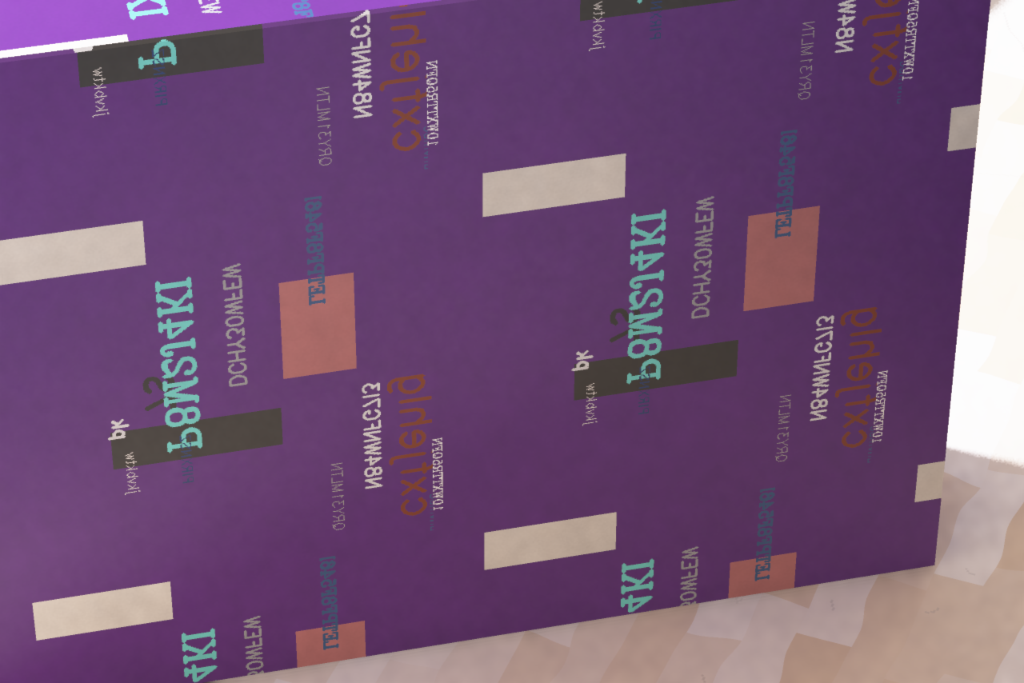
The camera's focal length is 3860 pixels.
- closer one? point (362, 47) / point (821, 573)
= point (362, 47)
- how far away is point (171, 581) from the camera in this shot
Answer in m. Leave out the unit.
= 1.02
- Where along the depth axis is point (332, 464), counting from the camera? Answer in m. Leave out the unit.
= 1.01
